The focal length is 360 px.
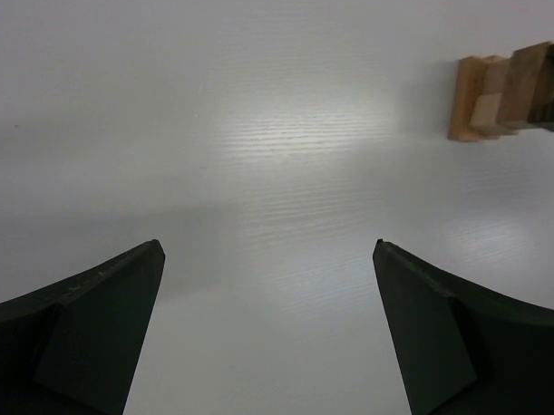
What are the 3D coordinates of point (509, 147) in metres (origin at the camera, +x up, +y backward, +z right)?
(0.062, -0.357, 0.238)

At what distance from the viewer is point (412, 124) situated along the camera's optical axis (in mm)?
320

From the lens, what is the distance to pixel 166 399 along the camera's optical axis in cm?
29.4

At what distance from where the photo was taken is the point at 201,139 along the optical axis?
269 millimetres

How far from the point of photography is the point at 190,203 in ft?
0.901

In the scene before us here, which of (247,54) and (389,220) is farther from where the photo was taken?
(389,220)

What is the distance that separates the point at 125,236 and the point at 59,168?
0.064m

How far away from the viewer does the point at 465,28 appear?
1.052 feet

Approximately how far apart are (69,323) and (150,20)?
22.9 centimetres

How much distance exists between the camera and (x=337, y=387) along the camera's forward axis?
1.117 feet

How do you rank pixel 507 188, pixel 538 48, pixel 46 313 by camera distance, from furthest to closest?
pixel 507 188, pixel 538 48, pixel 46 313

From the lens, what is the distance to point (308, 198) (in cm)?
30.2

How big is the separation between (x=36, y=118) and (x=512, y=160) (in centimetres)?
42.4

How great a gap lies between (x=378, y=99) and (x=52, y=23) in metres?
0.248

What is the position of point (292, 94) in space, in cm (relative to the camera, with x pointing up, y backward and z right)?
(9.1, -28.4, 1.2)

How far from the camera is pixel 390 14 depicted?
0.297m

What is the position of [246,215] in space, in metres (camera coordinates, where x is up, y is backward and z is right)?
(-0.006, -0.288, -0.025)

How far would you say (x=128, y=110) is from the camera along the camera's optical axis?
0.252m

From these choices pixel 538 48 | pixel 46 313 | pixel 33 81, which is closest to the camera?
pixel 46 313

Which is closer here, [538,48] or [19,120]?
[19,120]

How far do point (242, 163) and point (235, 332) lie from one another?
5.59 inches

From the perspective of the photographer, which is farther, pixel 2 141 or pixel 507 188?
pixel 507 188

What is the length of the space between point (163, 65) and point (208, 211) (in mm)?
111
